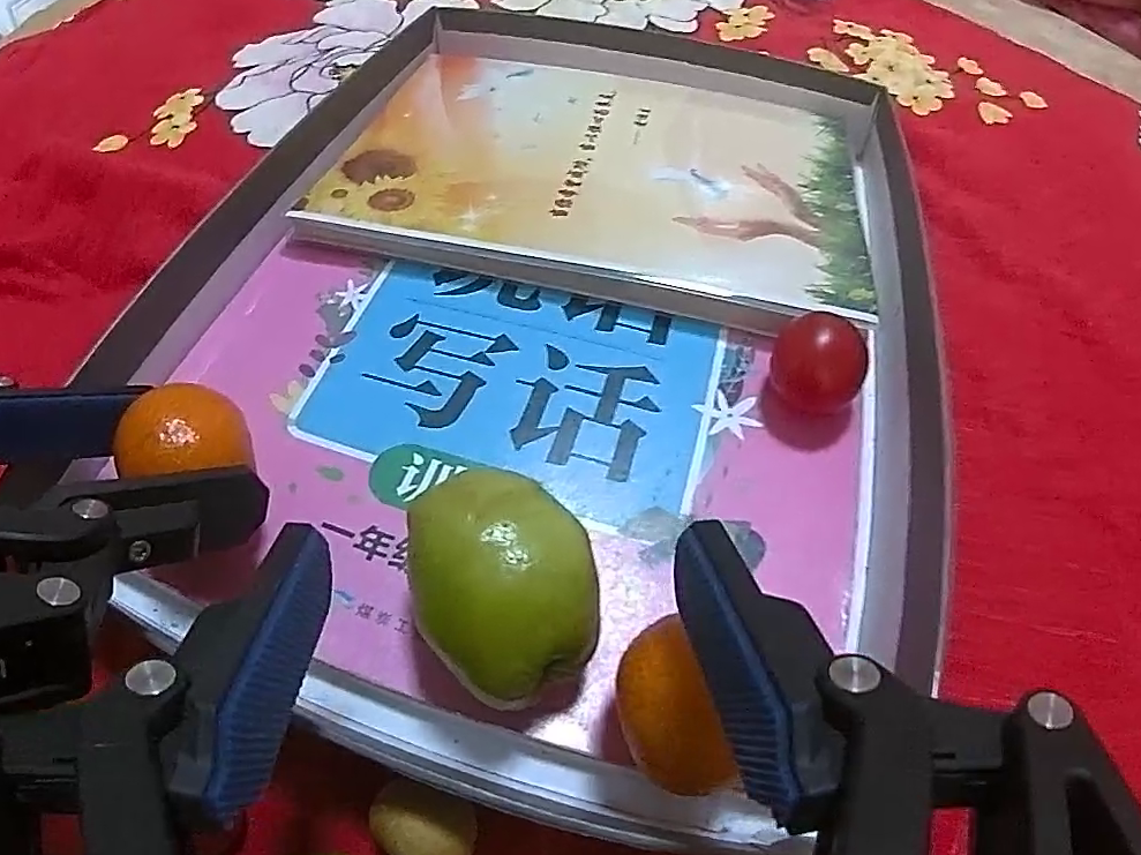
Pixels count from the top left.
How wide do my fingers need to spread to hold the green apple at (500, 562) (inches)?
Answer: 1.5 in
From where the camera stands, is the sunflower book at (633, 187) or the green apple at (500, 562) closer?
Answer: the green apple
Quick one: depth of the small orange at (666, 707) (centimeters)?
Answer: 11.5 cm
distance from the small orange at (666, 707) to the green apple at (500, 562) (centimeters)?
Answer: 4.2 cm
